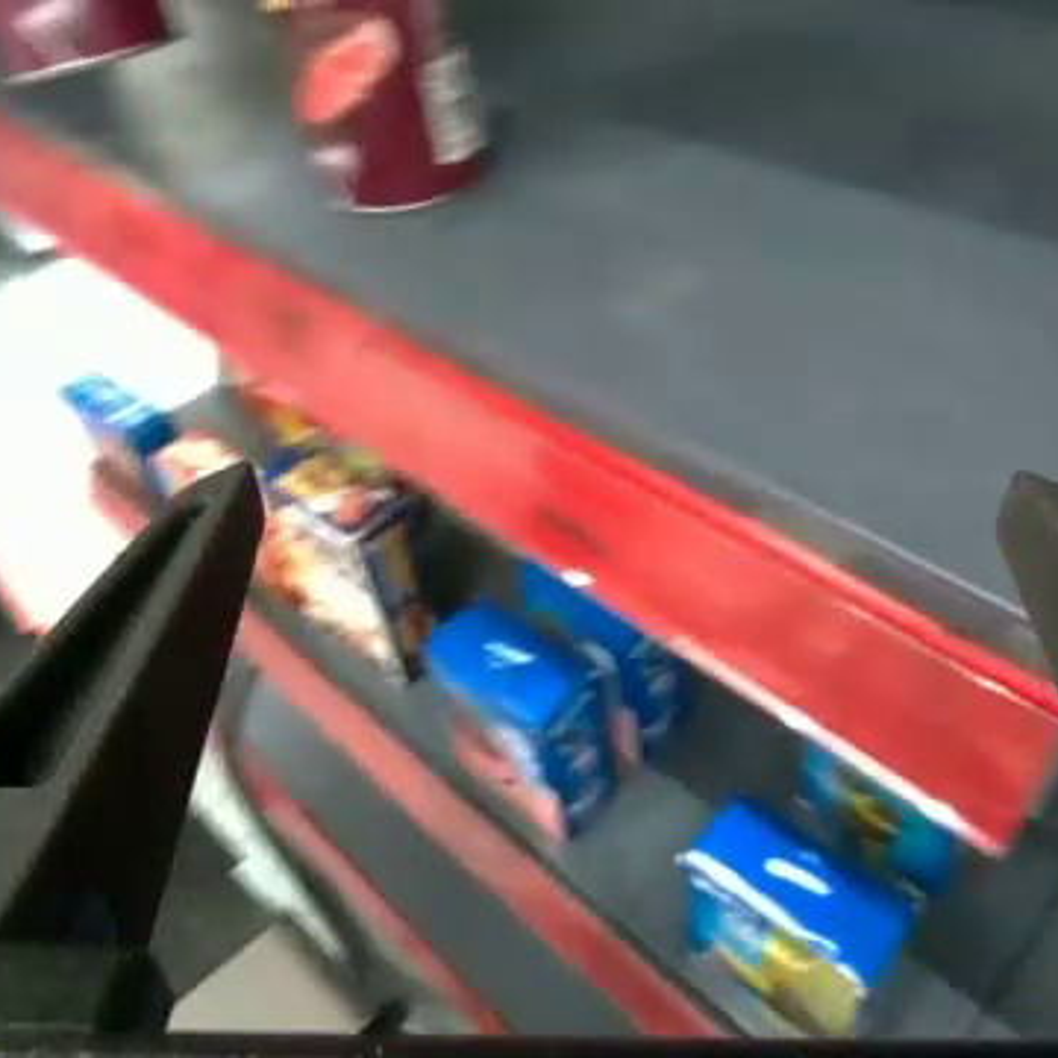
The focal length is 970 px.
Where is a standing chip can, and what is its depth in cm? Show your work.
Location: (392, 107)
Edge pixels: (294, 117), (470, 68)
Span in the image = √((470 - 294)² + (117 - 68)²) = 183 px
Actual span ≈ 6.2 cm
Distance from the camera = focal length × actual span / span in the image = 970 × 6.2 / 183 = 32.9 cm
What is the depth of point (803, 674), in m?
0.22
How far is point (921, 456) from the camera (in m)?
0.23
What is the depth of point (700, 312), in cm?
27.5
